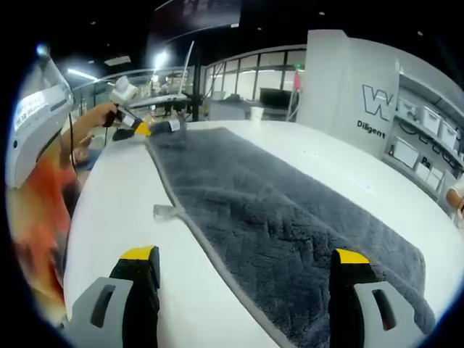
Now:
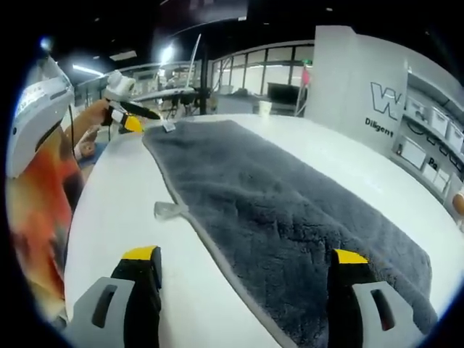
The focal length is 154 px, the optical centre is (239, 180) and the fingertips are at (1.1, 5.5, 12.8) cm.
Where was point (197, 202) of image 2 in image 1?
[194, 204]
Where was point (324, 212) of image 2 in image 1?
[311, 213]
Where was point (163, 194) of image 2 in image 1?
[161, 197]
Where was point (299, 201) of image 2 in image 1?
[287, 203]
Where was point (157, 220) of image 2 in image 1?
[155, 220]
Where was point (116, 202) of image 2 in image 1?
[116, 204]
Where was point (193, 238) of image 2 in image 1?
[189, 237]
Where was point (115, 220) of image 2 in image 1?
[116, 222]
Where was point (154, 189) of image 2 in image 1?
[153, 192]
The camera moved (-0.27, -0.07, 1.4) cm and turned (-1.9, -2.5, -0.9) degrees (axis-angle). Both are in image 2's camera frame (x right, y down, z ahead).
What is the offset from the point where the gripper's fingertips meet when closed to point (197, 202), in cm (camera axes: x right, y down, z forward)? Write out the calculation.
Match in image 1: (194, 204)
Lens distortion: small
Corrected for the turn = (194, 204) rotated by (1.9, 2.5, 0.9) degrees = (201, 198)
Parallax in x = 201 − 197 = 4 px, too small to triangulate
Estimated depth ≈ 18.1 cm
Right of the camera ≈ -5.1 cm
Down from the camera ≈ 2.7 cm
Offset = (right, down, depth) − fingertips = (-5.1, 2.7, 18.1) − (1.1, 5.5, 12.8) = (-6.2, -2.8, 5.3) cm
Would the fingertips close on that exact spot? no
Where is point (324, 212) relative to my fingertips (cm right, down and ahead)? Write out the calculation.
Match in image 1: (311, 213)
Lens distortion: too large to triangulate
Estimated depth ≈ 18.5 cm
Right of the camera ≈ 11.6 cm
Down from the camera ≈ 4.4 cm
Offset = (right, down, depth) − fingertips = (11.6, 4.4, 18.5) − (1.1, 5.5, 12.8) = (10.5, -1.1, 5.7) cm
Would the fingertips close on that exact spot? no
